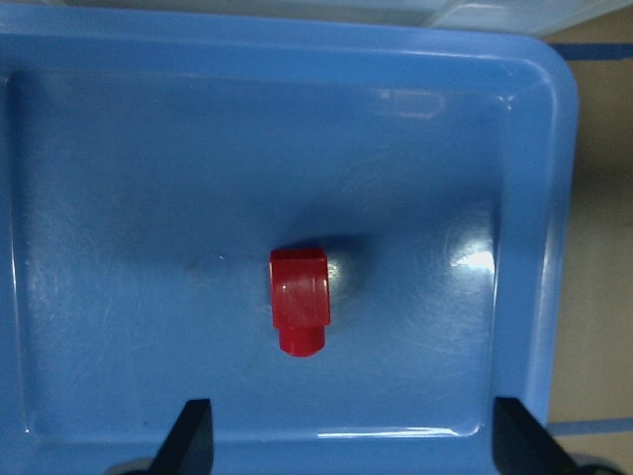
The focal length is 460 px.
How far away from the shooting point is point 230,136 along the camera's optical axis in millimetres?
257

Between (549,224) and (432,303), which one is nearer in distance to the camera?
(549,224)

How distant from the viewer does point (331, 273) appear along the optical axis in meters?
0.27

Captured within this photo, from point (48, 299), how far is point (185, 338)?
0.08 meters

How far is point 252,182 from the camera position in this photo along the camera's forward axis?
262 millimetres

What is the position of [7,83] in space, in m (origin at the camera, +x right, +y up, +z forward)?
(-0.167, 0.082, 0.243)

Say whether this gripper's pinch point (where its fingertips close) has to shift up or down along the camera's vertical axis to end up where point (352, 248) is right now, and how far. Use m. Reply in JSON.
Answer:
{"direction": "up", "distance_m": 0.051}

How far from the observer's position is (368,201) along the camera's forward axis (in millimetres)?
269

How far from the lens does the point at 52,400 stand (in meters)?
0.27

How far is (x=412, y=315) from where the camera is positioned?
11.06 inches

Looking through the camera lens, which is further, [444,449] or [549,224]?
[444,449]

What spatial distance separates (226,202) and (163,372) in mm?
109

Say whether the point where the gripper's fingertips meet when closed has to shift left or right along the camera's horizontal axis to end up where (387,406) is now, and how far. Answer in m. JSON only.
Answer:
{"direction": "right", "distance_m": 0.030}

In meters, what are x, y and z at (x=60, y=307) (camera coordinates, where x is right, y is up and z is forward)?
(-0.149, -0.040, 0.263)

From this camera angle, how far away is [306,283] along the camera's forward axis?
24.1cm

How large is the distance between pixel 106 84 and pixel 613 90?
0.29 meters

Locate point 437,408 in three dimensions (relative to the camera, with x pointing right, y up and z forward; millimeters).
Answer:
(74, -109, 291)

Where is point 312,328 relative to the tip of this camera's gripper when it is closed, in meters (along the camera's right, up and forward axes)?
(-0.017, 0.009, 0.087)

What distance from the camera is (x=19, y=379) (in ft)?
0.87

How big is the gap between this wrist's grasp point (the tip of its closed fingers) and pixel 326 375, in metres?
0.12

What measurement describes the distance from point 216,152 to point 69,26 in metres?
0.09

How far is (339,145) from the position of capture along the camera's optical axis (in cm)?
26.3

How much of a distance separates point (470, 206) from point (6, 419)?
0.979ft

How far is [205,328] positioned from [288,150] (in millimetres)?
115
